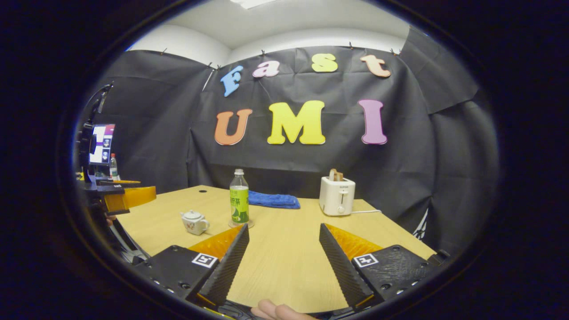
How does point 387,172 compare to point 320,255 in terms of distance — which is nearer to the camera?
point 320,255

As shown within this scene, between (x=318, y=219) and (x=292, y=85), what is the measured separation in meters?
0.947

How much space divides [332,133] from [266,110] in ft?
1.595

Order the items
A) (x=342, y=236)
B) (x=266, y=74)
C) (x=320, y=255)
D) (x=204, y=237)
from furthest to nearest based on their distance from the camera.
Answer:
(x=266, y=74)
(x=204, y=237)
(x=320, y=255)
(x=342, y=236)

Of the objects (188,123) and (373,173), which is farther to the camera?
(188,123)

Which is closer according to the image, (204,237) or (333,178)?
(204,237)

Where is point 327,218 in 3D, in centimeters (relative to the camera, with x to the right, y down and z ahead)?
(16.7, 24.8, 51.3)

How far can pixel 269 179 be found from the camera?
2.874 feet

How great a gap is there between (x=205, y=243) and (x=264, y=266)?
0.229 metres

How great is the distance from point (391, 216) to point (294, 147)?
754 millimetres

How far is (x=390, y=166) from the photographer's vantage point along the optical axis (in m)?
0.626

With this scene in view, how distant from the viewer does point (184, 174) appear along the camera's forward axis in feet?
3.585

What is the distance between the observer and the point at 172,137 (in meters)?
0.984

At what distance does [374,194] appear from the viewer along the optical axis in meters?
0.658

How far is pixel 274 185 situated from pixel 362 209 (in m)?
0.529

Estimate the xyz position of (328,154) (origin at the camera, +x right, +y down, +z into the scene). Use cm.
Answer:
(23.6, -6.0, 75.8)

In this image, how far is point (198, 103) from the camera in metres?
1.178

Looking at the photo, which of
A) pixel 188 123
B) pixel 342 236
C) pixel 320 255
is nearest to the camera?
pixel 342 236

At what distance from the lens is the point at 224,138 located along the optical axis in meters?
1.024

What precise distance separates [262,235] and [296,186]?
47.7 centimetres

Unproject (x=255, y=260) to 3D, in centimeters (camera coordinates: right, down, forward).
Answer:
(-6.9, 25.2, 25.2)

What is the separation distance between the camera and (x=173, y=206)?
49.2 centimetres

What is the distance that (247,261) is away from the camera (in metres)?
0.246
